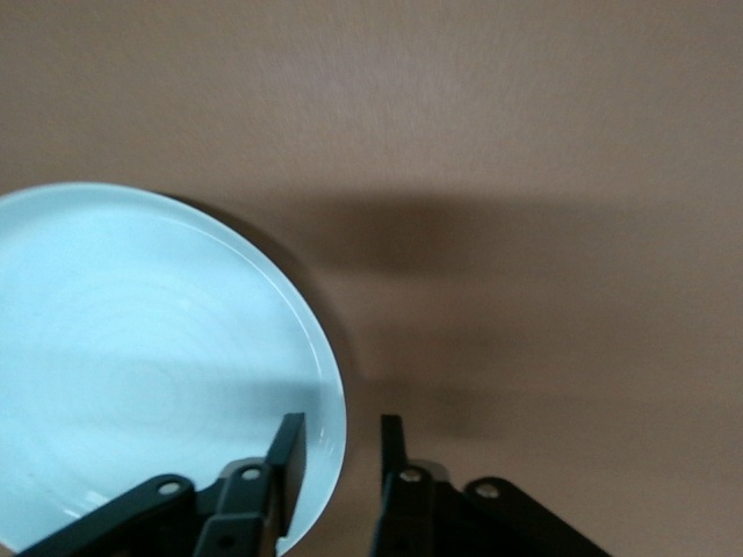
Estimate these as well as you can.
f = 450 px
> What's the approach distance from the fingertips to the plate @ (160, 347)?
Approx. 3.4 centimeters.
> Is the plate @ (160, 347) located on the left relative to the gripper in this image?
Yes.
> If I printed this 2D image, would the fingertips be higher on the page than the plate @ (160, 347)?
No.
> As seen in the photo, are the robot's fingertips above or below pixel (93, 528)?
Above.
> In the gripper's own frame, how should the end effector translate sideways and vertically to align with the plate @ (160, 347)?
Left 8.1 centimeters, up 2.7 centimeters.
